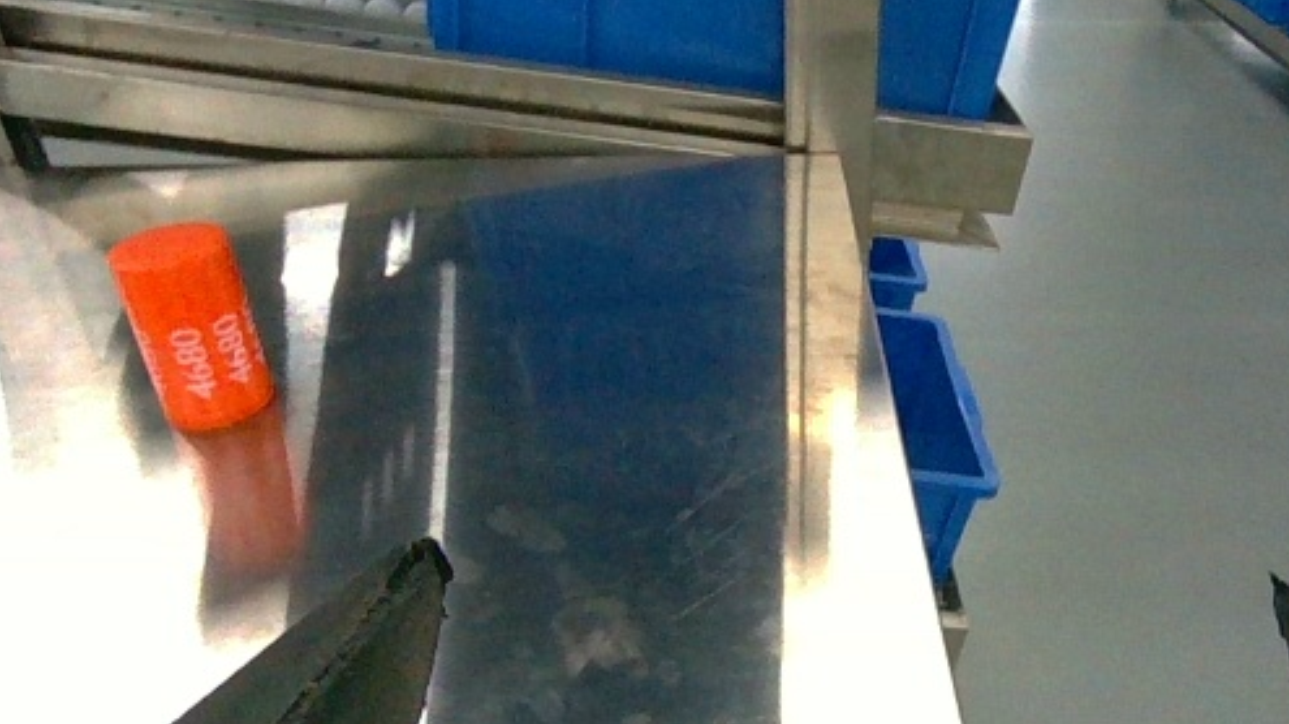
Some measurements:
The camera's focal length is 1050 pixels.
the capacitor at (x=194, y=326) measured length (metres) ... 0.09
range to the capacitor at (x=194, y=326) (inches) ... 18
